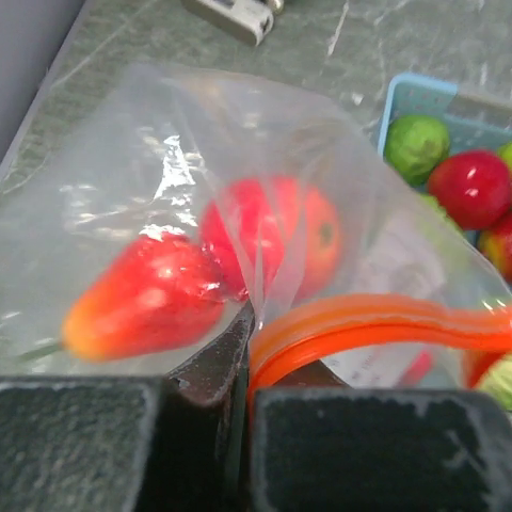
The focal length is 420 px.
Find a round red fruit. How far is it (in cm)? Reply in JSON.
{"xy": [472, 184], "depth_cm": 36.5}
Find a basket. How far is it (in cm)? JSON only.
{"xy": [481, 120], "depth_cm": 41.5}
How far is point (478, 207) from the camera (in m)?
0.37
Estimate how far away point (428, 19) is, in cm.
51.0
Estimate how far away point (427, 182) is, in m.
0.40
